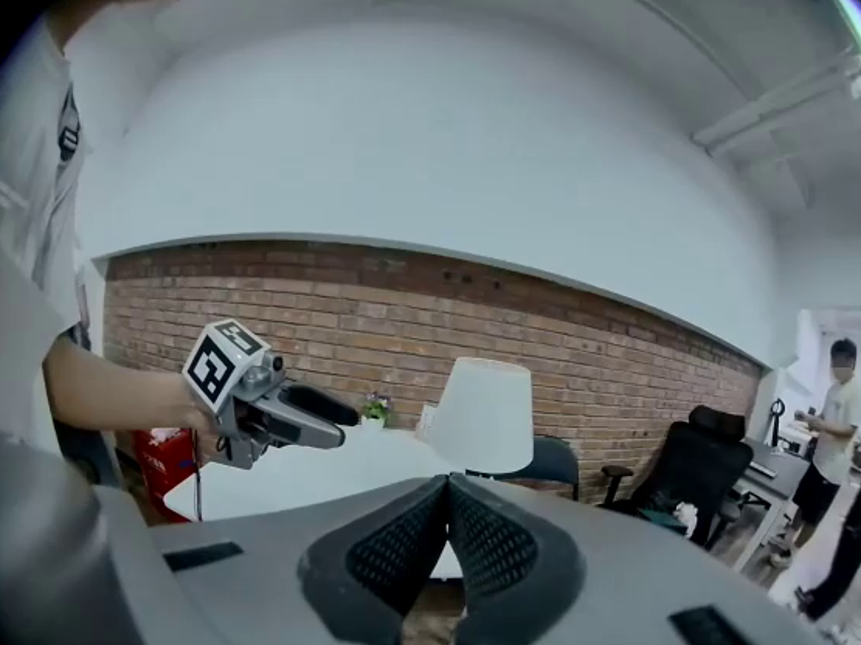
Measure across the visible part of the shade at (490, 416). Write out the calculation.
True size ≈ 17.5 cm
Endpoints: (435, 416), (531, 416)
Size in the image = 531 - 435 = 96 px
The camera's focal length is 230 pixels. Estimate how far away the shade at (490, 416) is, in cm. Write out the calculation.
Depth = focal length × true size / size in the image = 230 × 17.5 / 96 = 41.9 cm
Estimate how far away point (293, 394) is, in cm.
25.2
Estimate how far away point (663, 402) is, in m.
1.072
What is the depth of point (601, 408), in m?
1.013
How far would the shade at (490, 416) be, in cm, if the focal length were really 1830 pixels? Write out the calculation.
Depth = focal length × true size / size in the image = 1830 × 17.5 / 96 = 333.6 cm
